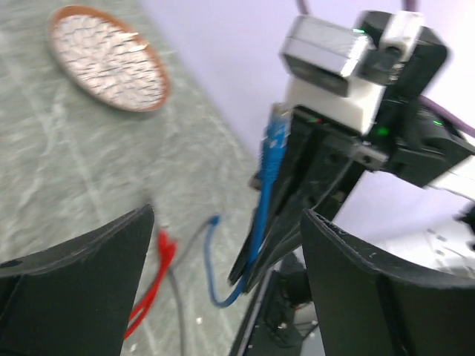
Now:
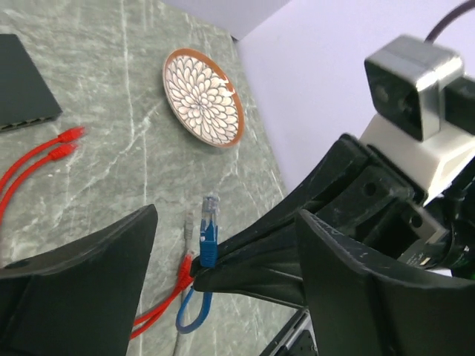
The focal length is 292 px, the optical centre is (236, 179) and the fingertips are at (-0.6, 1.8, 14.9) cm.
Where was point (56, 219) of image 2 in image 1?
[2, 254]
